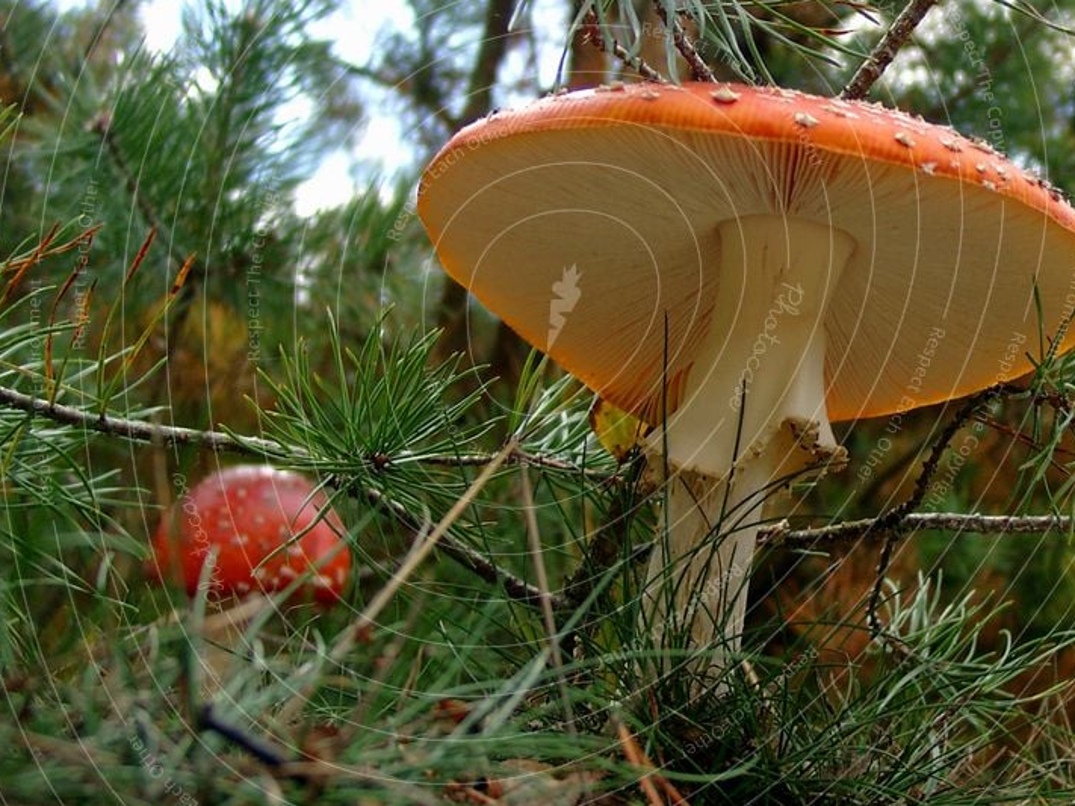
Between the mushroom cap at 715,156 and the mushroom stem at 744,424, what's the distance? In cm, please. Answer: roughly 6.5 centimeters
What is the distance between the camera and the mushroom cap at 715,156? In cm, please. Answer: It's roughly 36.7 centimeters from the lens.
